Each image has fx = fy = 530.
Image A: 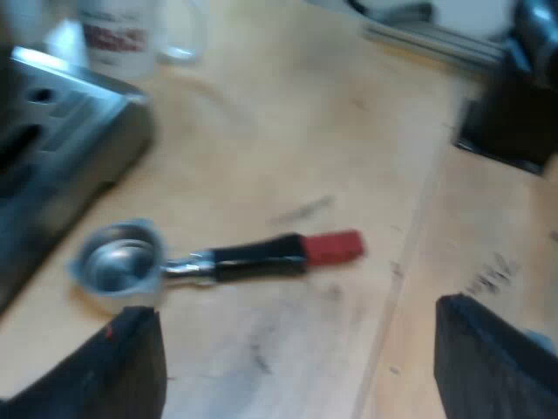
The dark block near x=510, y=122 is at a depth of 490 millimetres.
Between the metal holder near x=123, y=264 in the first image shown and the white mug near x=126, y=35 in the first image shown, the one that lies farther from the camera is the white mug.
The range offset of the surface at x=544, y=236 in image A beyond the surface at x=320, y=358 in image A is 96 millimetres.
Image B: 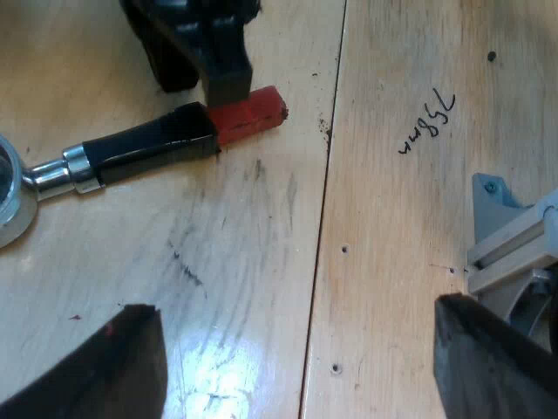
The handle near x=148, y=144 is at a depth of 298 millimetres.
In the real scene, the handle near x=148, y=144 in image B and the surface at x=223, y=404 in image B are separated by 147 millimetres, point to point.
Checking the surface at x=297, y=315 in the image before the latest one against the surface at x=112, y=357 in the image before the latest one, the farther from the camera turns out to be the surface at x=297, y=315 in the image before the latest one.
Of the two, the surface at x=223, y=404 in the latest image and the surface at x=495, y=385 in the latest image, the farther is the surface at x=223, y=404 in the latest image.
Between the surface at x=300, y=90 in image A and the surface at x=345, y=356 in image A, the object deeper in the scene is the surface at x=300, y=90 in image A.
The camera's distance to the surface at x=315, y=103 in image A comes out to 550 millimetres.
